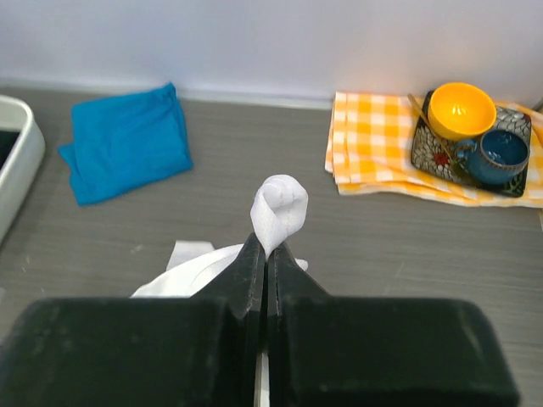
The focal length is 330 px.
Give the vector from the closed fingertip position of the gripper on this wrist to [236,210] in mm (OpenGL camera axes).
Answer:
(-61, 5, -430)

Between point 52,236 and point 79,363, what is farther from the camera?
point 52,236

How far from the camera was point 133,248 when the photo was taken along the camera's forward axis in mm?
557

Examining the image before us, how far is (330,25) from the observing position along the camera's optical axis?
1.784 feet

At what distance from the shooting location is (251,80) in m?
0.672

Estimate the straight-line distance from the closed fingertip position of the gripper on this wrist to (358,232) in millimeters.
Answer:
430

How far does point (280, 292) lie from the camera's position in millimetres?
81

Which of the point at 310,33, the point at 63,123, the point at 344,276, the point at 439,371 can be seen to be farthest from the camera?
the point at 63,123

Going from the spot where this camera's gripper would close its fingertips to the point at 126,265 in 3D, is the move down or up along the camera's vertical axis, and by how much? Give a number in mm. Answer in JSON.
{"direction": "down", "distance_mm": 85}

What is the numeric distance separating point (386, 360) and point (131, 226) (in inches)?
23.64

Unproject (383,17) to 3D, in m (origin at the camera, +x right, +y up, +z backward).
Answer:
(0.174, 0.294, -0.520)

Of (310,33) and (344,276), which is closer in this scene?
(344,276)

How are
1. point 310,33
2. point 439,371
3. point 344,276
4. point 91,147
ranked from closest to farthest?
point 439,371 → point 344,276 → point 310,33 → point 91,147

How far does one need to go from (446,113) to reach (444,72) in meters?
0.076

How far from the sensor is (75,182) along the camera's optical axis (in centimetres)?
59.9

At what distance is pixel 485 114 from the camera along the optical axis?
57.5 cm

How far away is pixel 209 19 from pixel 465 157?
49.7cm

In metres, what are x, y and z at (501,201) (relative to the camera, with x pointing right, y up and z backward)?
(0.388, 0.003, -0.558)

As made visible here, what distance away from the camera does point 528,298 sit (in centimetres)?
49.9

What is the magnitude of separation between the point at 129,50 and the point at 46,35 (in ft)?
0.517

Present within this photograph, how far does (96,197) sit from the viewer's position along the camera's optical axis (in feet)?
1.923

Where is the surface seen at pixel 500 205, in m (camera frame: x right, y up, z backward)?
(0.388, -0.004, -0.561)

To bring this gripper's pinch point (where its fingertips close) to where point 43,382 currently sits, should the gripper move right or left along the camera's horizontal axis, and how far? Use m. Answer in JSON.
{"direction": "left", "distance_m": 0.018}

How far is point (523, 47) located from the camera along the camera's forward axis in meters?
0.539

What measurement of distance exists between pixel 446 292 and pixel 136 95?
2.121ft

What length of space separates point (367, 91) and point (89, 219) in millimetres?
578

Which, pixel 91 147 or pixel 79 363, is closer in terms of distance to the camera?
pixel 79 363
